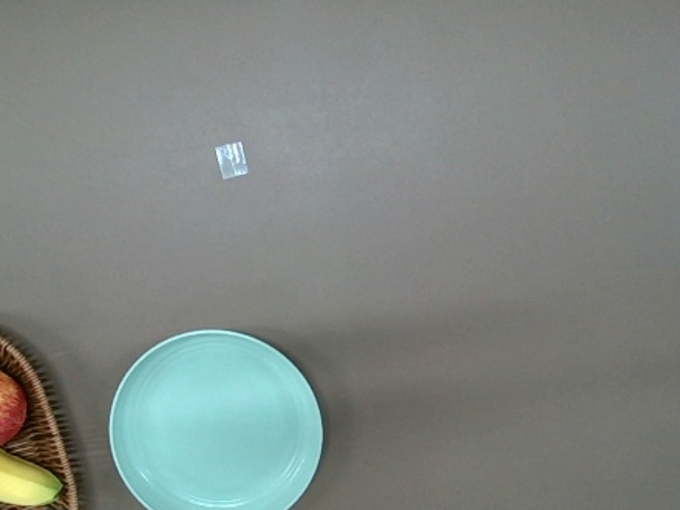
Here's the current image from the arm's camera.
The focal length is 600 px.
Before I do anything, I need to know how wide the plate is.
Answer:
Somewhere near 0.200 m.
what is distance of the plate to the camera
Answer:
Somewhere near 0.577 m.
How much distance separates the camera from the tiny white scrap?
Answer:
Roughly 0.547 m from the viewpoint.
